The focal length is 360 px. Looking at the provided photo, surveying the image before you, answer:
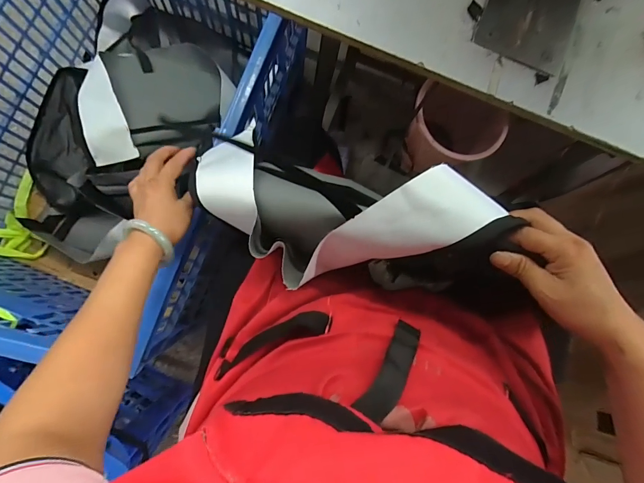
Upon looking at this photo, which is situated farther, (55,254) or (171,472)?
(55,254)

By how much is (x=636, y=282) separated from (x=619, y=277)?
0.041m

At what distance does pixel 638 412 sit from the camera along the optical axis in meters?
0.309

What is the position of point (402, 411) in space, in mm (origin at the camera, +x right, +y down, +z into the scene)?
(59, 125, 265)

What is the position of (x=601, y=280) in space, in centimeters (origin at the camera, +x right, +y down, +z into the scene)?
(24.0, 3.4, 31.0)

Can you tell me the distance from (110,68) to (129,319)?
0.721 metres

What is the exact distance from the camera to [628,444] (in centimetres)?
32.5

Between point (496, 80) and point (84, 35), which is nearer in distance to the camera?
point (496, 80)

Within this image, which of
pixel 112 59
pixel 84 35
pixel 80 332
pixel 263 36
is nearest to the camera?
pixel 80 332

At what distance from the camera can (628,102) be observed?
38.2 cm

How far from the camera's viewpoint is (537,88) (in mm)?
372

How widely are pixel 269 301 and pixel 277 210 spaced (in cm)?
10.3

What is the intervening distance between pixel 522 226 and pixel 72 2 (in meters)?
1.120

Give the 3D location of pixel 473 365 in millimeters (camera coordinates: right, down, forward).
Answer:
(151, 124, 359)

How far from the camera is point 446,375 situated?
12.52 inches

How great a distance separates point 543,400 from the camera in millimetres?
413

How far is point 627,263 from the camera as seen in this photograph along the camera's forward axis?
0.602 metres

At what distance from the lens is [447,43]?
1.212ft

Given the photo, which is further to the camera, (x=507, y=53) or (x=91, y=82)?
(x=91, y=82)

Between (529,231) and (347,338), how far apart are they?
19.2 centimetres

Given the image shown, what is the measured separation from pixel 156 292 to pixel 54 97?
2.396 feet

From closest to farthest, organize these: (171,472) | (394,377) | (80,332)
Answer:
(171,472) → (394,377) → (80,332)

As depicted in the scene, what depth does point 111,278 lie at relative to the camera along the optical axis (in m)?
0.388
